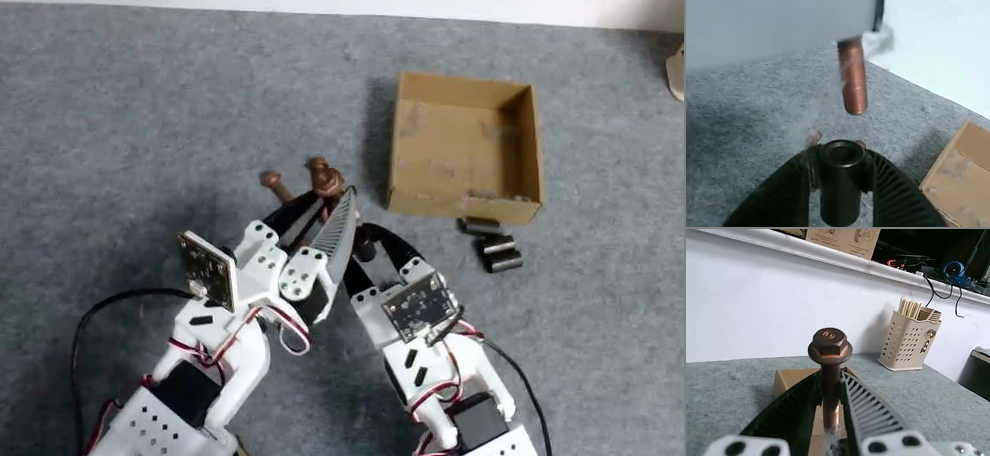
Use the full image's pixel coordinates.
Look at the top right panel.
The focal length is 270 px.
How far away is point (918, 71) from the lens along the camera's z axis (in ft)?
1.623

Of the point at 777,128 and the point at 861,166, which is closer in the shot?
the point at 861,166

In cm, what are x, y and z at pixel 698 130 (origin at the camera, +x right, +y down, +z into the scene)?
(-13.6, 1.6, 27.8)

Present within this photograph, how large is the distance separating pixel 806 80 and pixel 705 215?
24.7 centimetres

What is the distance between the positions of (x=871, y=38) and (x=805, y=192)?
0.461 meters

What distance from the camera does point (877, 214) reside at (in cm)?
8.8

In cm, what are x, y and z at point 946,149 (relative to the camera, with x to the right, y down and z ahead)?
(10.8, 3.6, 26.4)

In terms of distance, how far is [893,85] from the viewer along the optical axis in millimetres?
477

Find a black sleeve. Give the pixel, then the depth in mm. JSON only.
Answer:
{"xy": [841, 187], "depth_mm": 114}

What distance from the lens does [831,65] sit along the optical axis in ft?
1.602

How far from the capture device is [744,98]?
34.0 centimetres

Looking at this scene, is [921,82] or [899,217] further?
[921,82]

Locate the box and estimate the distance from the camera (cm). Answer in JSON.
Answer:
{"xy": [984, 187], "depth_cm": 31.1}

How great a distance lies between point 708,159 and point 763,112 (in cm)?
8.9

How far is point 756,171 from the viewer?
25.5 cm

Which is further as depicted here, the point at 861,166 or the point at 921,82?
the point at 921,82

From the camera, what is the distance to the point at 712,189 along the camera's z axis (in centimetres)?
23.1

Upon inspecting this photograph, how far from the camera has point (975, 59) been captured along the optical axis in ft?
1.419

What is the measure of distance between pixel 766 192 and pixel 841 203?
37 mm
